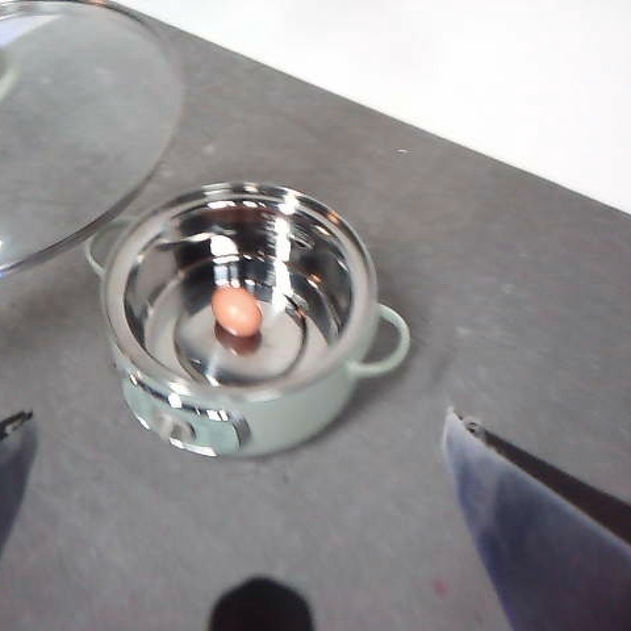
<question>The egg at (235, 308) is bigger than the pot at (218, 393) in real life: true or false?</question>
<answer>false</answer>
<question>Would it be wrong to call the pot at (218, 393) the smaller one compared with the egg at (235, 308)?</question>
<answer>yes</answer>
